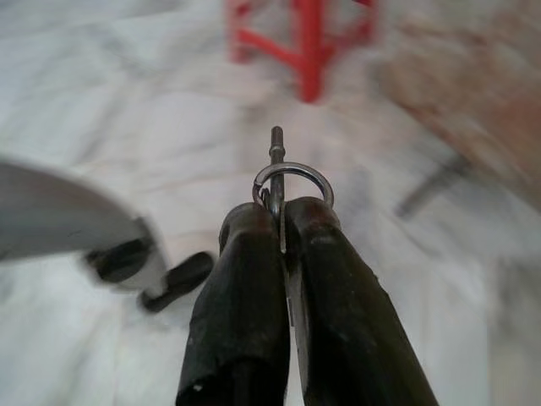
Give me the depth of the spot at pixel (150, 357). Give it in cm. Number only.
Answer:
72.8
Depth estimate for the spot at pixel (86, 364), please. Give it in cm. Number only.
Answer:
74.8
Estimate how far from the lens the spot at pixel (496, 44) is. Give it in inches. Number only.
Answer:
17.9
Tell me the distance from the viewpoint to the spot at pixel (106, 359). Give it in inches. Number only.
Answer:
29.3
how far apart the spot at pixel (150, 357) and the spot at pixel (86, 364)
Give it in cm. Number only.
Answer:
15.2
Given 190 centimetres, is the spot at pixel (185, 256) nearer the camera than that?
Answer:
Yes.
